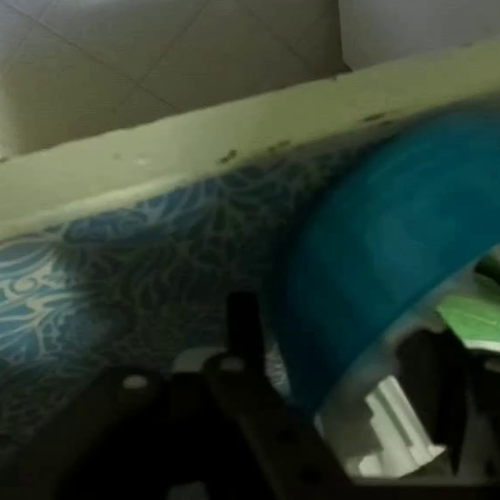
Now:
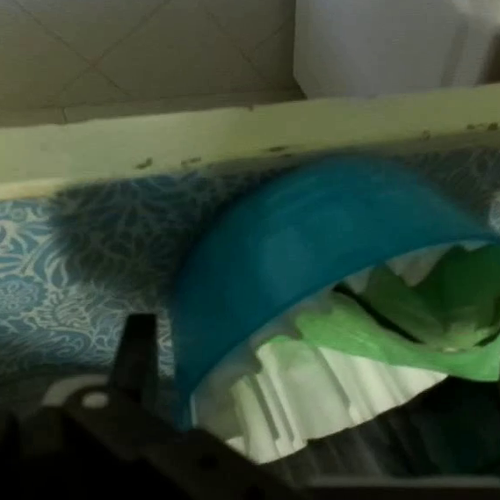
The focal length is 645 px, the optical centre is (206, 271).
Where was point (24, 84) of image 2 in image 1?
[73, 115]
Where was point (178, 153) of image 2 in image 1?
[264, 139]
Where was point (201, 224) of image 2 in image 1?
[296, 217]
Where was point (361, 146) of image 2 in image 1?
[469, 99]
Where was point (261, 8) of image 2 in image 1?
out of view
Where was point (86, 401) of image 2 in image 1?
on the gripper
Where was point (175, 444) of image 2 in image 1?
on the gripper
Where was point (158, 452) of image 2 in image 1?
on the gripper
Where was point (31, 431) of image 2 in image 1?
on the gripper
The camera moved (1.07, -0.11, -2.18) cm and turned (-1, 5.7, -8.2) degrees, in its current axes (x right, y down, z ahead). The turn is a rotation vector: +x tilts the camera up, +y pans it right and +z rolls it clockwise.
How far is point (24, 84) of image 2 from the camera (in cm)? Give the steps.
Match in image 1: (73, 115)
Lens distortion: small
Without the rotation = (73, 115) rotated by (1, -5.7, 8.2) degrees = (29, 77)
Shift in y = 77 - 84 = -7 px, too small to triangulate
Depth by eye: about 56.9 cm
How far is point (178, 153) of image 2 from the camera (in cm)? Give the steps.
Match in image 1: (264, 139)
Lens distortion: small
Without the rotation = (264, 139) rotated by (1, -5.7, 8.2) degrees = (219, 133)
Shift in x = 219 - 178 = 41 px
Pixels from centre = 219 - 206 = 13 px
Depth = (focal length * move right - pixels from centre * move ahead) / shift = (645 * 1.07 - 13 * (-2.18)) / 41 = (690.15 - (-28.34)) / 41 = 718.49 / 41 = 17.5 cm
